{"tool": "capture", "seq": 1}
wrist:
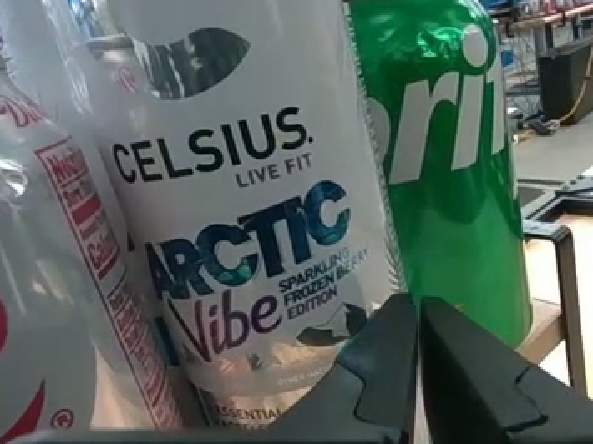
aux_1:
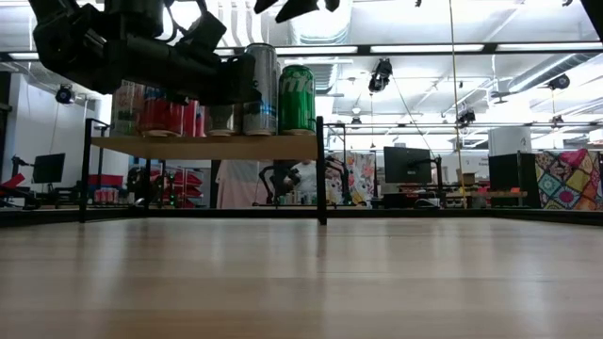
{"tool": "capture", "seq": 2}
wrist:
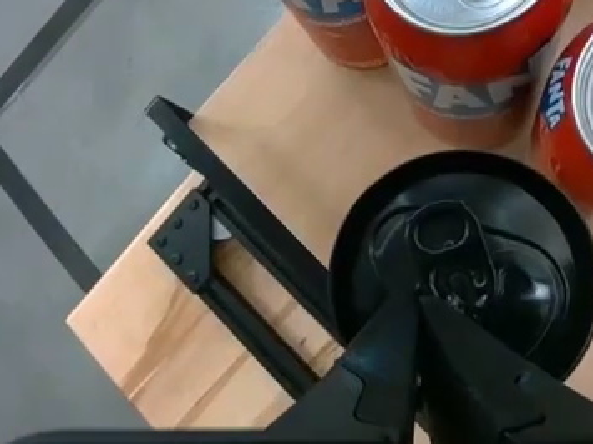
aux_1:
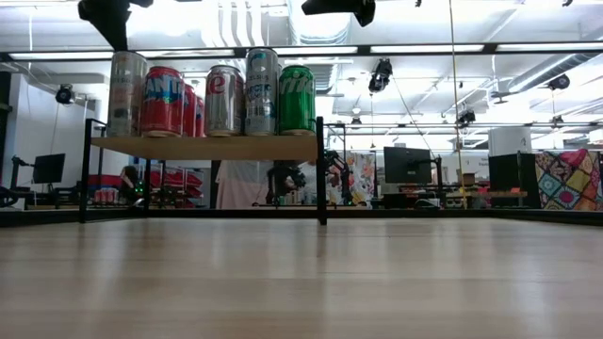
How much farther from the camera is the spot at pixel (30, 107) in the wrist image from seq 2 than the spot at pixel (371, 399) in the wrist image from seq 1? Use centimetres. 157 cm
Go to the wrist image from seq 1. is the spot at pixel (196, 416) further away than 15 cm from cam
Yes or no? no
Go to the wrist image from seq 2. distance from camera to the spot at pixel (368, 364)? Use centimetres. about 7 cm
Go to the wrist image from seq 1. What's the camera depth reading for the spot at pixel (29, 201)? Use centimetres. about 8 cm
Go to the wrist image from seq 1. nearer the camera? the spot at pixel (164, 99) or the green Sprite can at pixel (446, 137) the spot at pixel (164, 99)
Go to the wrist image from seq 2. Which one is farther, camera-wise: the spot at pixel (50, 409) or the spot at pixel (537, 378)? the spot at pixel (50, 409)
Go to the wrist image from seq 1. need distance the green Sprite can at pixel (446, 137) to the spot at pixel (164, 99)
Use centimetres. about 8 cm
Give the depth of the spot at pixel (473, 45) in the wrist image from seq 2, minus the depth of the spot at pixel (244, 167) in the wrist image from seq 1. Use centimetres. 5 cm
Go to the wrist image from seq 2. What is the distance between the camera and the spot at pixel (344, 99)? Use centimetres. about 28 cm
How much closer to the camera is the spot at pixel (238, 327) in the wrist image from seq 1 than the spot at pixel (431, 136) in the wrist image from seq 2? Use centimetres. 15 cm
